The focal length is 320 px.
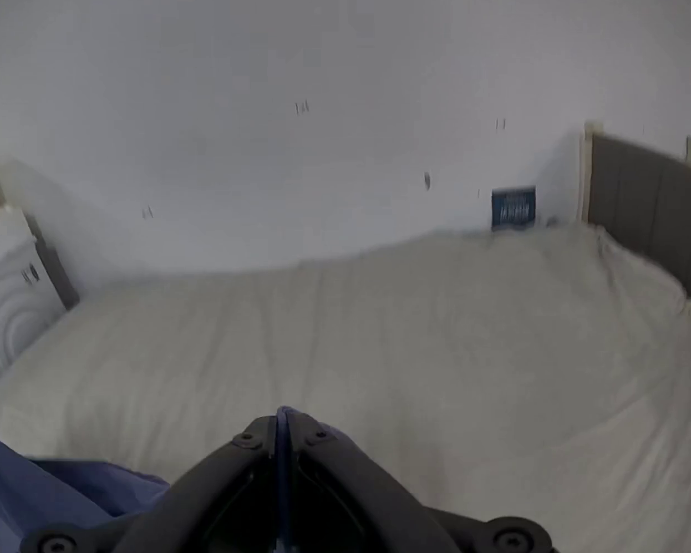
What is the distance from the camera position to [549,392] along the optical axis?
16.91 inches

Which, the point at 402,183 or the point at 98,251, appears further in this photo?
the point at 98,251

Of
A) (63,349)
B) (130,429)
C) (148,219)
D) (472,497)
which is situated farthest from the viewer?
(148,219)

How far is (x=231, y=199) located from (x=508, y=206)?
949 mm

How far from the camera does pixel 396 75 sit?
0.817 metres

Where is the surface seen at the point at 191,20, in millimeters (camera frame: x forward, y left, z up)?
(687, 433, 810)

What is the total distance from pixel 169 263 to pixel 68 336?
0.482 metres

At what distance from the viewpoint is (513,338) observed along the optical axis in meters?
0.549

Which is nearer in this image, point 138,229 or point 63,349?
point 63,349

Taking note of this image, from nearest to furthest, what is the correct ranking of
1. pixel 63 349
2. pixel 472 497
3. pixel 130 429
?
pixel 472 497 < pixel 130 429 < pixel 63 349

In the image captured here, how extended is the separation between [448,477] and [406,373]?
20.5cm

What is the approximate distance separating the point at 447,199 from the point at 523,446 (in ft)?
2.619

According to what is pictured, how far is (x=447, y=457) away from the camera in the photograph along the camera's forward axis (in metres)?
0.383

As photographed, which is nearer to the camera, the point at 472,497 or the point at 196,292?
the point at 472,497

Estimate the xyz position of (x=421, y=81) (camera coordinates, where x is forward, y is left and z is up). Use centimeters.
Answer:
(82.4, -24.9, 57.5)

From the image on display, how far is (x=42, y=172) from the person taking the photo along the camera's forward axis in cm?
86.5

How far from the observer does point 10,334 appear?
716mm

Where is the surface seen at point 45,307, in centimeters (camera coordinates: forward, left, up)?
(92.4, 127.2, -13.4)

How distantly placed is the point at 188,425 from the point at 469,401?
0.476 m

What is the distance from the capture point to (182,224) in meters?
1.018

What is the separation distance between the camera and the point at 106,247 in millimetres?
1048

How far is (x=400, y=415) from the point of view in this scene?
45.9 centimetres

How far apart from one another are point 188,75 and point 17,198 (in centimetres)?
110.1
